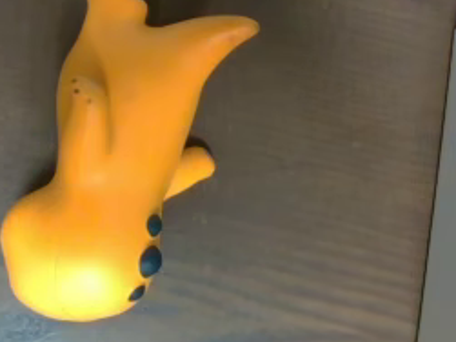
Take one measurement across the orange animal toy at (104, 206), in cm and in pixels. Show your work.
Physical size ≈ 13.0 cm
Endpoints: (62, 319), (172, 25)
Size in the image = √((172 − 62)² + (319 − 25)²) = 314 px
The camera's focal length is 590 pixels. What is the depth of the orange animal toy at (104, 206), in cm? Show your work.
Depth = focal length × physical size ÷ size in the image = 590 × 13.0 ÷ 314 = 24.4 cm
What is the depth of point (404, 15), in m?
0.314
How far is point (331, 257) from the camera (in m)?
0.312
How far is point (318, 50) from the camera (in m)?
0.309
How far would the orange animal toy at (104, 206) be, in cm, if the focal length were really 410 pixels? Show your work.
Depth = focal length × physical size ÷ size in the image = 410 × 13.0 ÷ 314 = 17.0 cm
